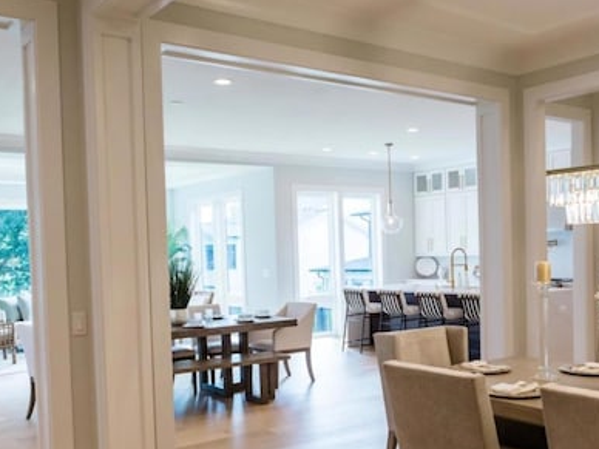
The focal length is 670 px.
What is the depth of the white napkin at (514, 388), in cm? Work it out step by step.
Edge pixels: (490, 390), (539, 388)
True size ≈ 21.0 cm
Size in pixels = √((539 - 490)² + (390 - 388)²) = 49 px
Distance = focal length × true size / size in pixels = 670 × 21.0 / 49 = 287.1 cm
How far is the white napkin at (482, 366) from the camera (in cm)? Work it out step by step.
Edge pixels: (462, 363), (508, 372)
True size ≈ 24.2 cm
Size in pixels = √((508 - 462)² + (372 - 363)²) = 47 px
Distance = focal length × true size / size in pixels = 670 × 24.2 / 47 = 345.0 cm
